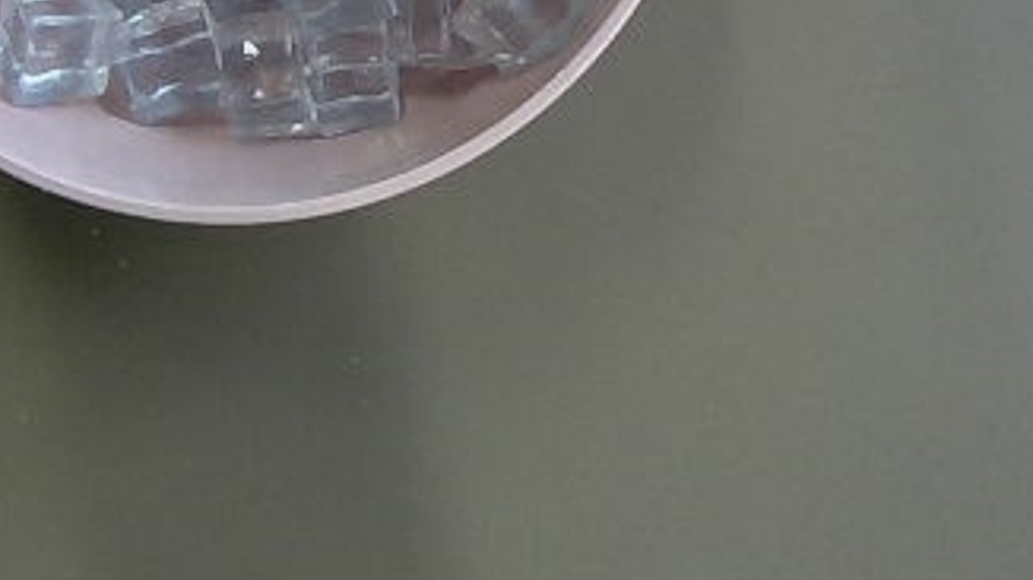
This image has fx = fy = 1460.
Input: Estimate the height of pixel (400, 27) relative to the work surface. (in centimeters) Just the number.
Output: 5.4
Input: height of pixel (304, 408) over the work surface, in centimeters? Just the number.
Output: 0.0
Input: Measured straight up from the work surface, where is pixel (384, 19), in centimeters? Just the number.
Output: 5.5
